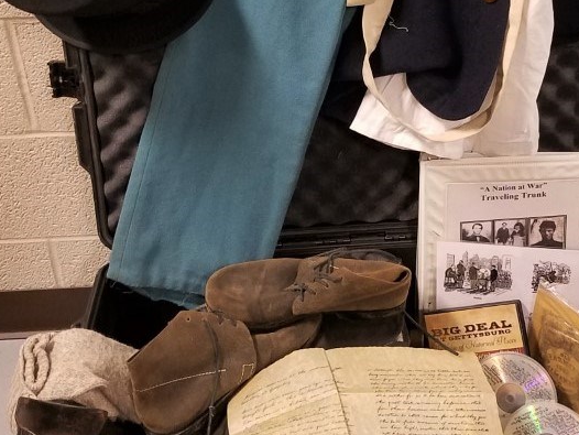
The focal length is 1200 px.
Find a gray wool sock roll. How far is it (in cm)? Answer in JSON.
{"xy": [75, 371], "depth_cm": 147.9}
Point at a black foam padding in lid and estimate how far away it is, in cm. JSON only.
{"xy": [363, 160], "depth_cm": 171.3}
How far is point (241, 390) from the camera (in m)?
1.506
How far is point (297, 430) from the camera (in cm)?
142.3
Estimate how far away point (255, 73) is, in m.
1.574
